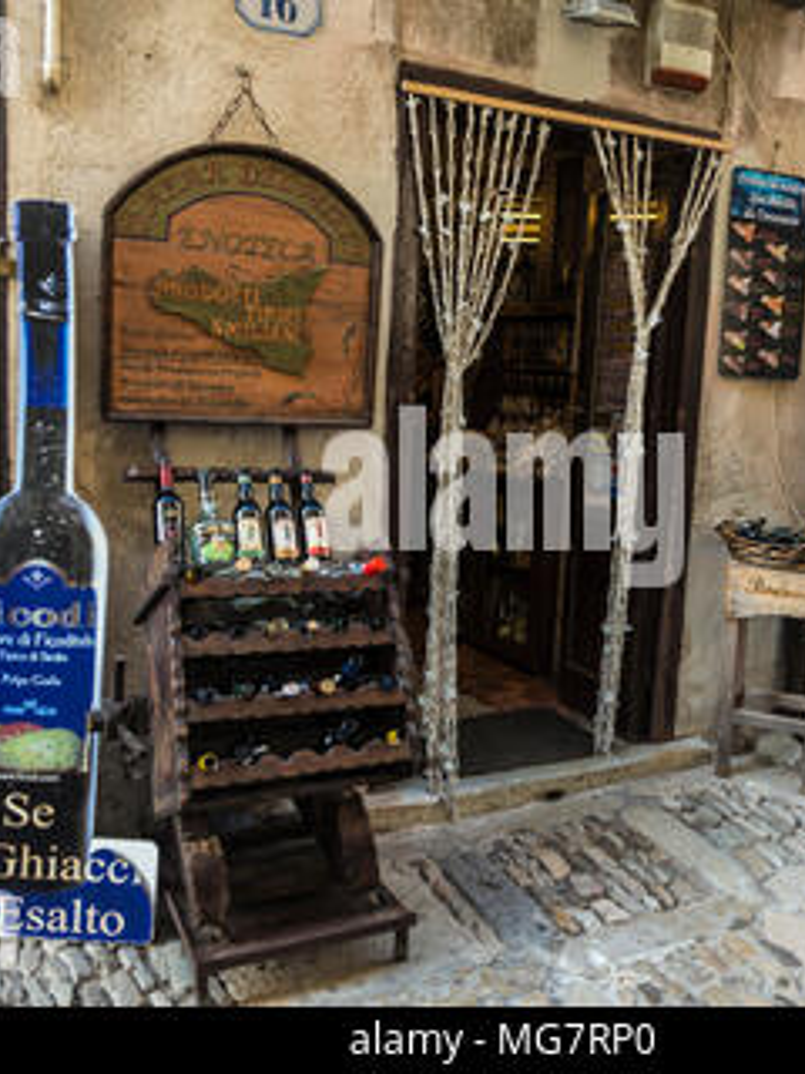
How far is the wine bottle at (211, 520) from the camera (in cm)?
321.1
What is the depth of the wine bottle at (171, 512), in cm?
326.2
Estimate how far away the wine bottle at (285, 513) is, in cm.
335.5
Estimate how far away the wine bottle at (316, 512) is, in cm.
338.1
